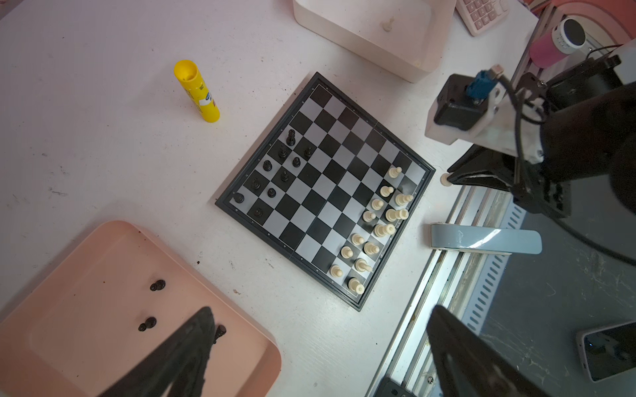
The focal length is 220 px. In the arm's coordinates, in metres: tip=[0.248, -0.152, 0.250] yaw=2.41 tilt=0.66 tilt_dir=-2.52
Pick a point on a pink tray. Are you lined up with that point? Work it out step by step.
Pink tray: pixel (71, 339)
Where the gripper would land if it went straight down: (290, 263)
Offset right in the picture ≈ -0.263 m
Offset up in the picture ≈ -0.078 m
Picture right, in the arm's axes = (cos(yaw), sin(yaw)) = (cos(2.41), sin(2.41)) = (-0.744, 0.668)
Picture up, in the arm's axes = (-sin(yaw), cos(yaw)) = (-0.668, -0.744)
Move = offset right * picture right + offset up * picture up = -0.263 * (-0.744, 0.668) + (-0.078) * (-0.668, -0.744) = (0.248, -0.118) m
Goal = tip + move = (0.248, -0.152) + (0.248, -0.118) = (0.496, -0.270) m
Distance to move = sqrt(0.248^2 + (-0.118)^2) = 0.275 m
Lined up (within 0.02 m)? 0.275 >= 0.02, so no
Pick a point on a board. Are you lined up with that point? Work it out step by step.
Board: pixel (308, 221)
Where the gripper would land if it went straight down: (290, 263)
Offset right in the picture ≈ 0.023 m
Offset up in the picture ≈ 0.057 m
Picture right, in the arm's axes = (cos(yaw), sin(yaw)) = (cos(2.41), sin(2.41)) = (-0.744, 0.668)
Picture up, in the arm's axes = (-sin(yaw), cos(yaw)) = (-0.668, -0.744)
Move = offset right * picture right + offset up * picture up = 0.023 * (-0.744, 0.668) + 0.057 * (-0.668, -0.744) = (-0.055, -0.027) m
Goal = tip + move = (0.248, -0.152) + (-0.055, -0.027) = (0.193, -0.179) m
Distance to move = sqrt((-0.055)^2 + (-0.027)^2) = 0.061 m
Lined up (within 0.02 m)? 0.061 >= 0.02, so no
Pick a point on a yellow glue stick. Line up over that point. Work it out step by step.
Yellow glue stick: pixel (186, 70)
Where the gripper would land if it went straight down: (290, 263)
Offset right in the picture ≈ -0.125 m
Offset up in the picture ≈ 0.208 m
Picture right, in the arm's axes = (cos(yaw), sin(yaw)) = (cos(2.41), sin(2.41)) = (-0.744, 0.668)
Picture up, in the arm's axes = (-sin(yaw), cos(yaw)) = (-0.668, -0.744)
Move = offset right * picture right + offset up * picture up = -0.125 * (-0.744, 0.668) + 0.208 * (-0.668, -0.744) = (-0.046, -0.238) m
Goal = tip + move = (0.248, -0.152) + (-0.046, -0.238) = (0.202, -0.390) m
Distance to move = sqrt((-0.046)^2 + (-0.238)^2) = 0.242 m
Already lined up (within 0.02 m)? 0.242 >= 0.02, so no
